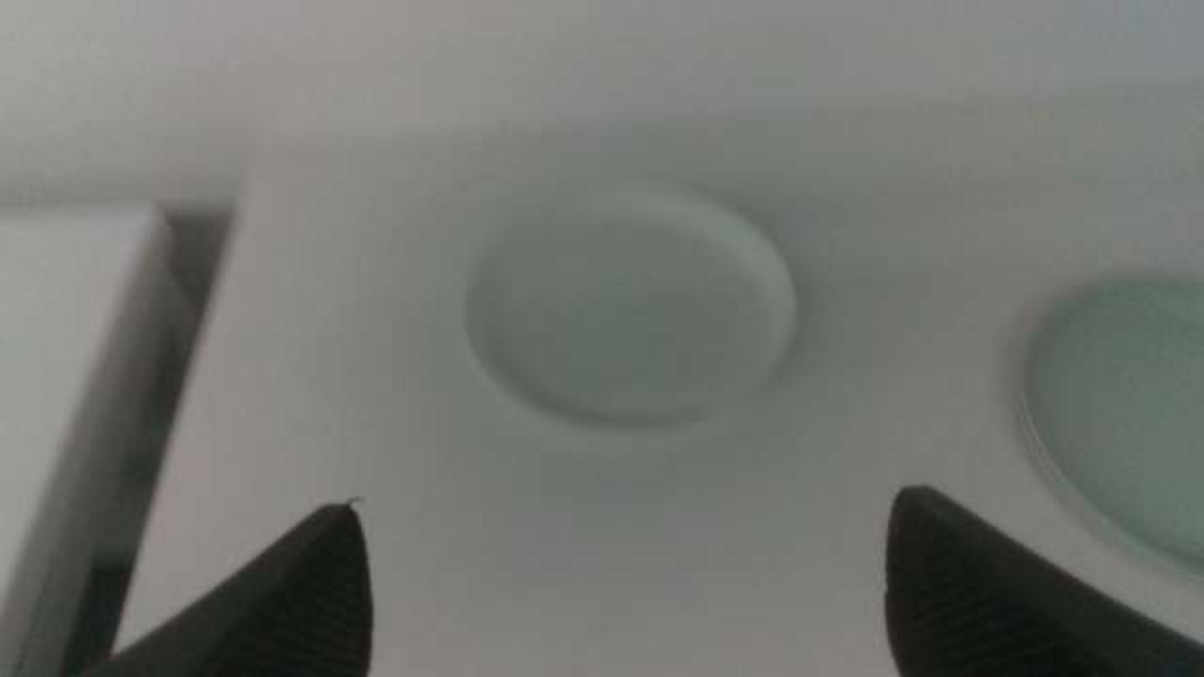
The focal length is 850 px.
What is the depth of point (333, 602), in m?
0.103
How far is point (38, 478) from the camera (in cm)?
42.9
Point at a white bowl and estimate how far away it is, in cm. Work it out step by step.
Location: (633, 301)
Edges: (468, 295), (794, 320)
Apparent span = sqrt((794 - 468)^2 + (320 - 295)^2) = 327 px
Actual span: about 18.3 cm
Depth = focal length * actual span / apparent span = 850 * 18.3 / 327 = 47.6 cm
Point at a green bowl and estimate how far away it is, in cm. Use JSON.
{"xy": [1127, 424], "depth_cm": 42.4}
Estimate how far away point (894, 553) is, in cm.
11.6
